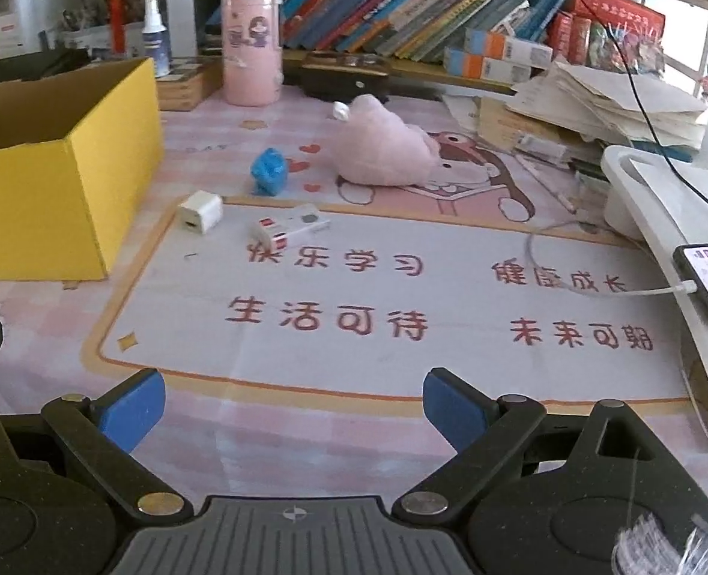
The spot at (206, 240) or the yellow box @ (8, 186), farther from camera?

spot at (206, 240)

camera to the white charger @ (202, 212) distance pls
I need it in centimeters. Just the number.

33.6

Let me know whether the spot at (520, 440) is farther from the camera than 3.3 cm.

yes

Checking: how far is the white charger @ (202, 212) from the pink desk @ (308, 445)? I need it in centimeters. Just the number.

20.3

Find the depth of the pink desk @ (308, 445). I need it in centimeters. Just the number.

23.0

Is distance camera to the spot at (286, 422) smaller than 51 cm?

yes

